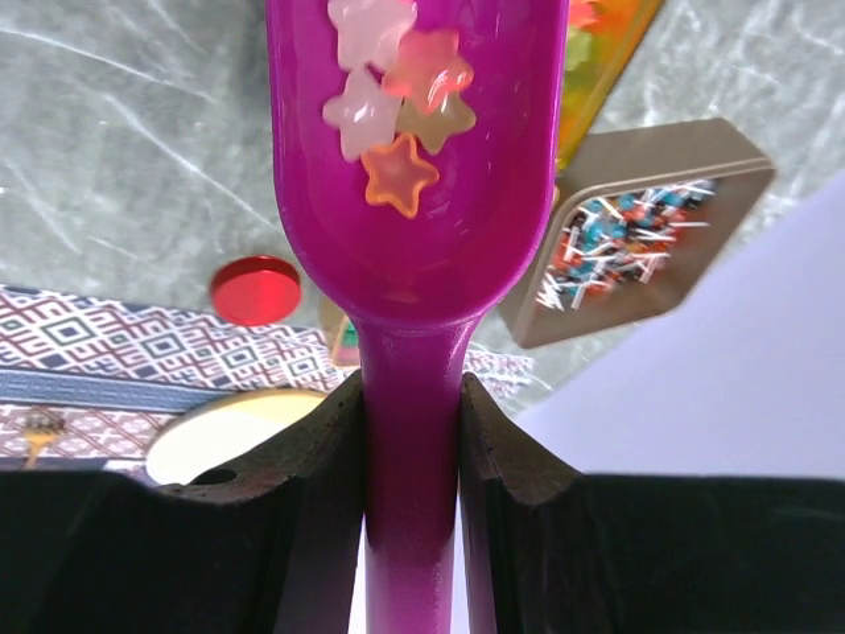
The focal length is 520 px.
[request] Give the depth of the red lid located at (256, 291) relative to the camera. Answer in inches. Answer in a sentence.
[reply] It's about 14.4 in away.
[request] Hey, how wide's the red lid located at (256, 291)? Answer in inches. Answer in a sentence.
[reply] I'd estimate 2.3 in.
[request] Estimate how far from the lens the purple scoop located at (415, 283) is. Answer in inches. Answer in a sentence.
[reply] I'd say 4.1 in.
